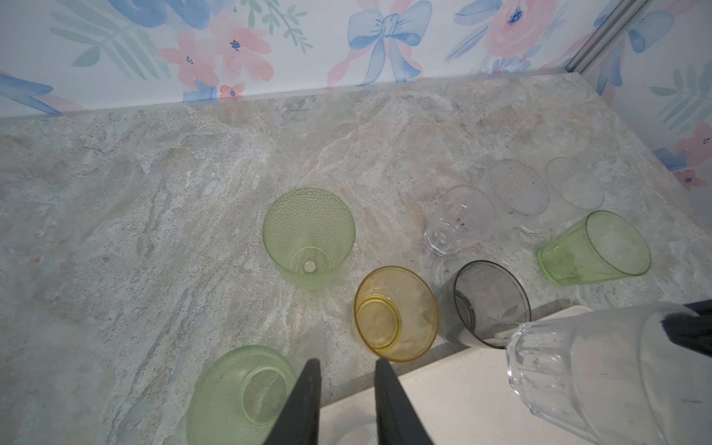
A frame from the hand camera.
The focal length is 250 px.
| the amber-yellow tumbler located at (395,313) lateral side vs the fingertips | right |
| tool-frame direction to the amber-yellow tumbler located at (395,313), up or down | down |
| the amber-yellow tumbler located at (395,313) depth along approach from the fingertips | 15.2 cm |
